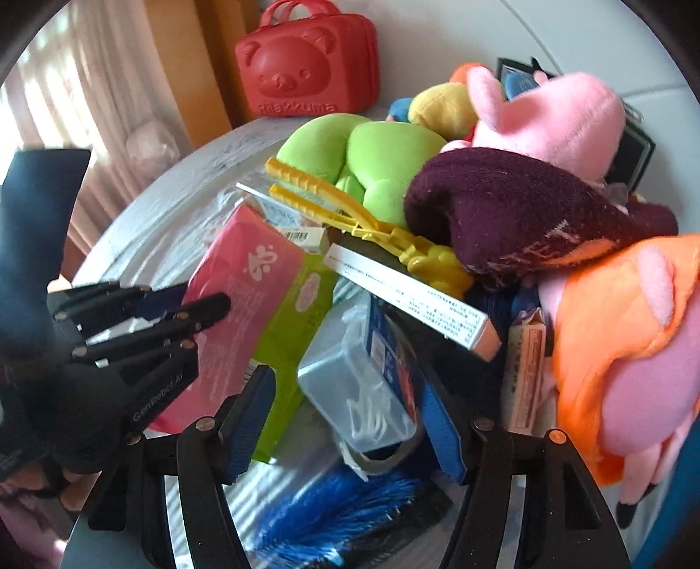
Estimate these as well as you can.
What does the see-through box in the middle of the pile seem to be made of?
It seems to be made of clear plastic.
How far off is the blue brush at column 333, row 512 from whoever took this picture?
approx. 5 in
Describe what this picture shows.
Black robot grippers are near a jumbled pile of soft toys, packets, boxes and other household things on a pale covered surface, with a red case behind them and a curtain to the left.
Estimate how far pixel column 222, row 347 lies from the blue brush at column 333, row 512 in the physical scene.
approx. 5 in
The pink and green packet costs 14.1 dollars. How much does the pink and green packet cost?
The pink and green packet costs 14.1 dollars.
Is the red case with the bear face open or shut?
Shut
